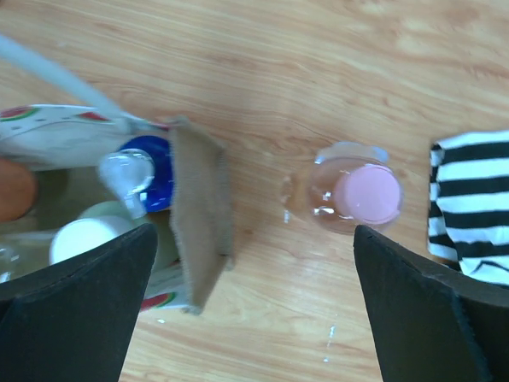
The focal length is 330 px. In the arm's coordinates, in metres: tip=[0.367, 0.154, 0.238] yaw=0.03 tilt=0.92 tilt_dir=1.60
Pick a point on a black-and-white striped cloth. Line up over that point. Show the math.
Black-and-white striped cloth: at (486, 214)
Going straight down, the gripper lands at: (263, 219)
Offset right in the image ≈ 0.241 m
Offset up in the image ≈ 0.005 m
Image right, in the arm's axes = (cos(yaw), sin(yaw)) = (cos(0.03), sin(0.03)) = (1.000, 0.030)
Image up, in the arm's axes = (-sin(yaw), cos(yaw)) = (-0.030, 1.000)
Move = offset right × image right + offset up × image up = 0.241 × (1.000, 0.030) + 0.005 × (-0.030, 1.000) = (0.241, 0.012) m
New position = tip + move = (0.367, 0.154) + (0.241, 0.012) = (0.608, 0.166) m
Distance to move = √(0.241² + 0.012²) = 0.241 m
Lined up before the move (within 0.02 m)? 0.241 ≥ 0.02, so no
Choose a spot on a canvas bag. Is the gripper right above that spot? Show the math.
Canvas bag: at (30, 141)
Going straight down, the gripper lands at: (263, 219)
Offset right in the image ≈ -0.183 m
Offset up in the image ≈ 0.066 m
Image right, in the arm's axes = (cos(yaw), sin(yaw)) = (cos(0.03), sin(0.03)) = (1.000, 0.030)
Image up, in the arm's axes = (-sin(yaw), cos(yaw)) = (-0.030, 1.000)
Move = offset right × image right + offset up × image up = -0.183 × (1.000, 0.030) + 0.066 × (-0.030, 1.000) = (-0.185, 0.061) m
New position = tip + move = (0.367, 0.154) + (-0.185, 0.061) = (0.182, 0.215) m
Distance to move = √((-0.185)² + 0.061²) = 0.195 m
Lined up (within 0.02 m)? 0.195 ≥ 0.02, so no
